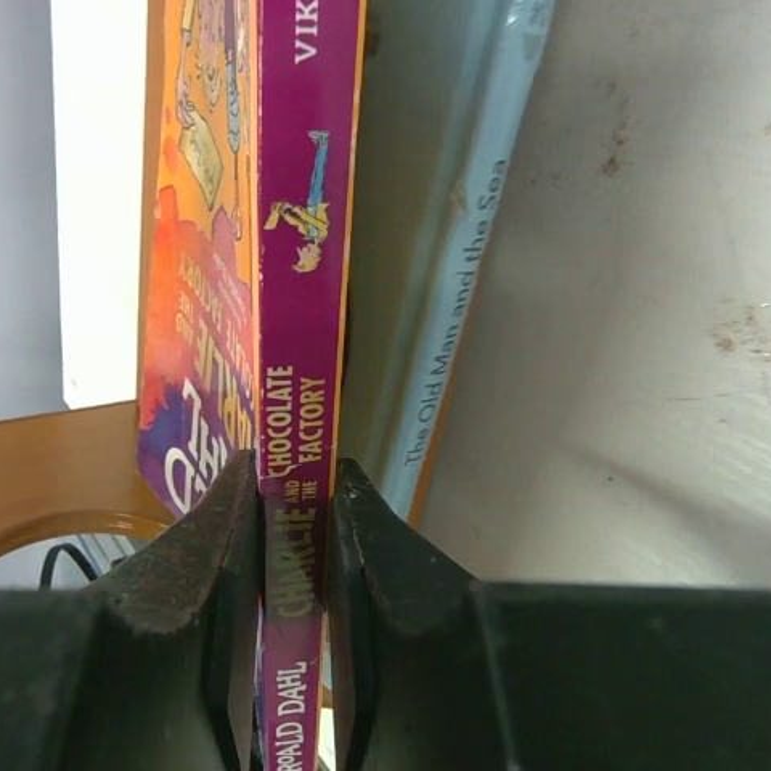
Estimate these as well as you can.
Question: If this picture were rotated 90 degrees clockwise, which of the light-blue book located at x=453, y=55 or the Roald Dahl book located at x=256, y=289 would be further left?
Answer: The Roald Dahl book

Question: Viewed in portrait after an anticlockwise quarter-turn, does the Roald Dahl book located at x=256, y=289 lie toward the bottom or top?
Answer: Bottom

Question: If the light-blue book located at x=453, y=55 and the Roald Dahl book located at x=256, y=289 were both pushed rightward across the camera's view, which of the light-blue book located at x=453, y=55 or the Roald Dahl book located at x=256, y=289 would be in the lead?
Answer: The light-blue book

